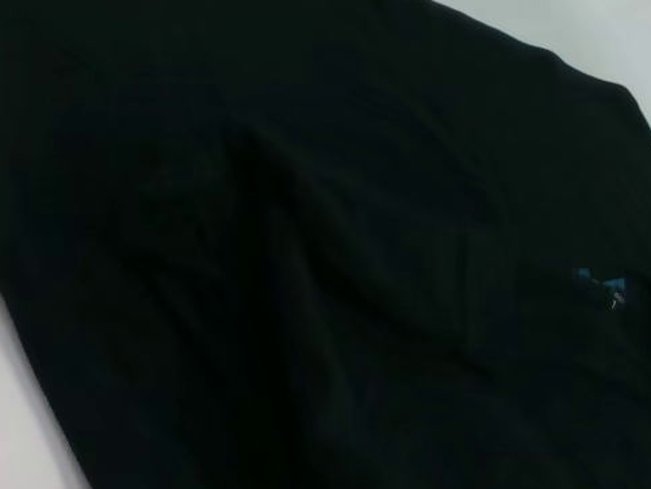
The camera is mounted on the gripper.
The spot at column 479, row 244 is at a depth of 37.0 cm.
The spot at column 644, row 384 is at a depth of 38.4 cm.
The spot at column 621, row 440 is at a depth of 34.9 cm.
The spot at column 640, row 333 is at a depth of 41.3 cm.
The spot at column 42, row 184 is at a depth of 24.7 cm.
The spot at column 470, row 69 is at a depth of 50.3 cm.
